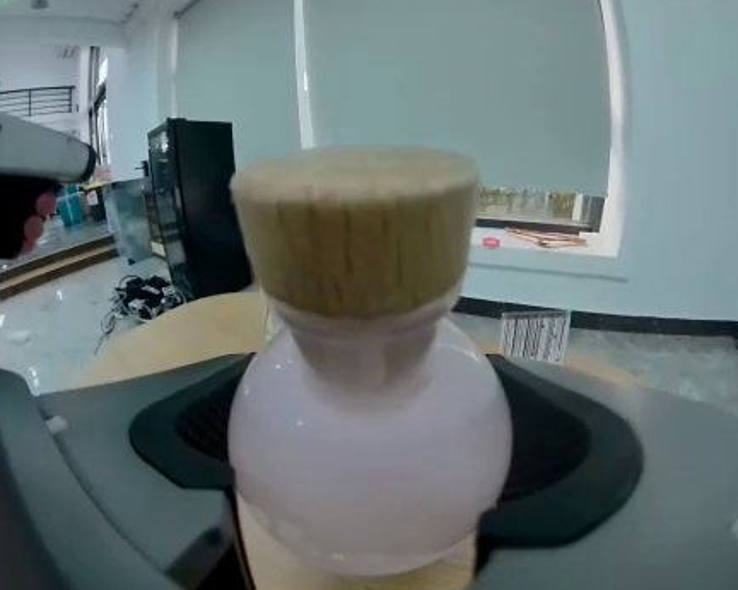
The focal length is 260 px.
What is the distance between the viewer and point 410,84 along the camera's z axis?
101.4 centimetres

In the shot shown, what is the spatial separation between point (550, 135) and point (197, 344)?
1.47 meters

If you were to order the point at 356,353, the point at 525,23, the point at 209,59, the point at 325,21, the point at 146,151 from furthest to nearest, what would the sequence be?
the point at 146,151 → the point at 209,59 → the point at 325,21 → the point at 525,23 → the point at 356,353

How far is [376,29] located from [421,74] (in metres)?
0.39

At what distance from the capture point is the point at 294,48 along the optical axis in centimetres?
113.7

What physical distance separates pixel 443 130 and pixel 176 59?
2.93 metres

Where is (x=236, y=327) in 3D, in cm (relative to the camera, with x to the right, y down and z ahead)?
(-27.2, 7.6, 51.0)

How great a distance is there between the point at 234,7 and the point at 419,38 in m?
1.69

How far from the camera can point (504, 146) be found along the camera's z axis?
97.9cm

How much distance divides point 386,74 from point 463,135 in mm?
546

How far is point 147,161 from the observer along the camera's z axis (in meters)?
2.01

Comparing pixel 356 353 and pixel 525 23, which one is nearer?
pixel 356 353

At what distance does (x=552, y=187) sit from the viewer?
96.9 centimetres

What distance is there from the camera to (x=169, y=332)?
482 mm

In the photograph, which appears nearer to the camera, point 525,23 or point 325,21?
point 525,23

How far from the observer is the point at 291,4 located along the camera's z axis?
967 mm

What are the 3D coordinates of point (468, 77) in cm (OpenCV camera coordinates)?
(48.8, -100.0, 88.2)

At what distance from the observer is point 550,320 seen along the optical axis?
0.27 metres

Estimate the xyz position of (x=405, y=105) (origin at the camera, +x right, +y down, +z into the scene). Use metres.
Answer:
(0.196, -0.972, 1.081)

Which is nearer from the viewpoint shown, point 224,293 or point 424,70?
point 424,70

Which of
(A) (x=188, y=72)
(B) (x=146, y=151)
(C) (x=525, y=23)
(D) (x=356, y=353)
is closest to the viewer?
(D) (x=356, y=353)

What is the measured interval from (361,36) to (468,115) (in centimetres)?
78.5

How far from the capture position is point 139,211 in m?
1.92
